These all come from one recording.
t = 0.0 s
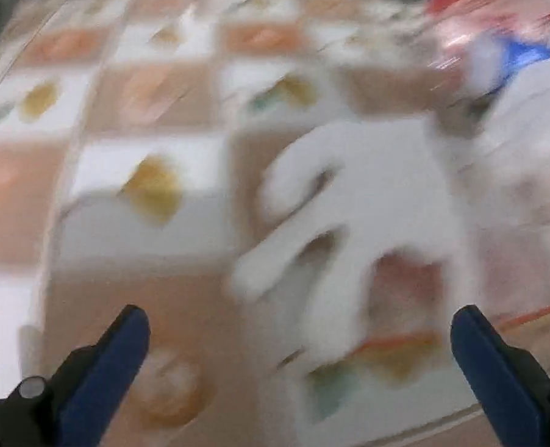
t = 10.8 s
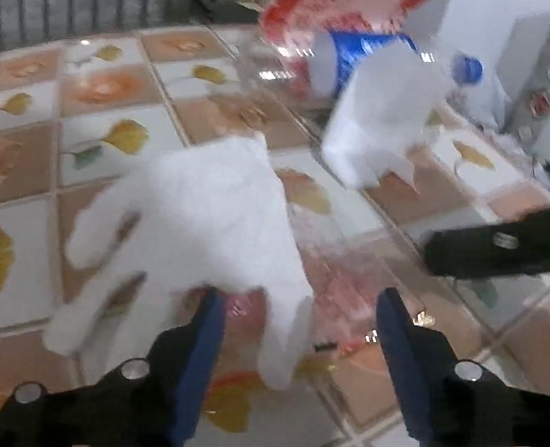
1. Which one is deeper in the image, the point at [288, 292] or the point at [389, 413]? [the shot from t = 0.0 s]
the point at [288, 292]
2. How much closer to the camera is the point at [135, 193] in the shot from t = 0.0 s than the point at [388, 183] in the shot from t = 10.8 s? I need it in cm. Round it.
8 cm
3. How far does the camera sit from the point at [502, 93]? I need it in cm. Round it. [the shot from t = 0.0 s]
approx. 25 cm
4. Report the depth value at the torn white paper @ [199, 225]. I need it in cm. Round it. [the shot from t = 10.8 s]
approx. 18 cm
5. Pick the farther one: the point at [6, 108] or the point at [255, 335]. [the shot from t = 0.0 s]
the point at [6, 108]
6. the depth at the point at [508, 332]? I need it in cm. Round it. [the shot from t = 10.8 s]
approx. 19 cm
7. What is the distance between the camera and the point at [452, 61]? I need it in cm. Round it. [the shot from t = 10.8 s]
approx. 32 cm
